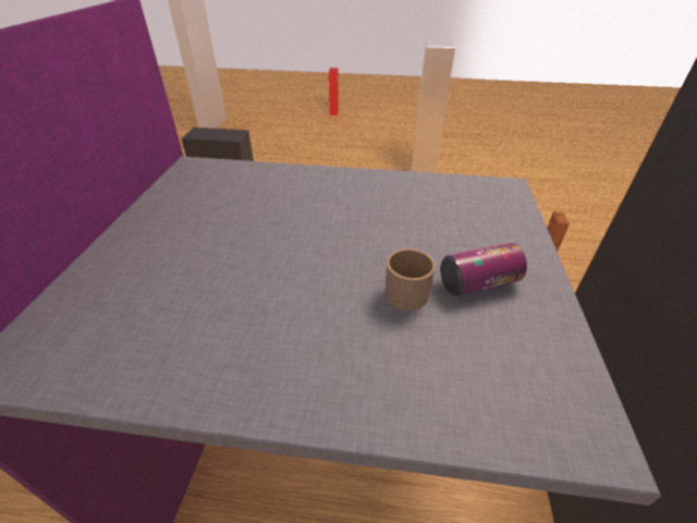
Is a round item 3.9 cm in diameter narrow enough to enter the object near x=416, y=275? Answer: Yes
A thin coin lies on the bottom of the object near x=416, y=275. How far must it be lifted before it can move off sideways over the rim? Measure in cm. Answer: 5.9 cm
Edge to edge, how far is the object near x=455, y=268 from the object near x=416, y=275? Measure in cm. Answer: 2.8 cm
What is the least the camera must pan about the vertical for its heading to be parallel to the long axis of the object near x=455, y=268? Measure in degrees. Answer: 73°
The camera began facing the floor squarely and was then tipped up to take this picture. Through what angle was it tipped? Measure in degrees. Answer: 50°
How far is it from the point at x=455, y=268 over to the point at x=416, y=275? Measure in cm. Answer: 7.2 cm
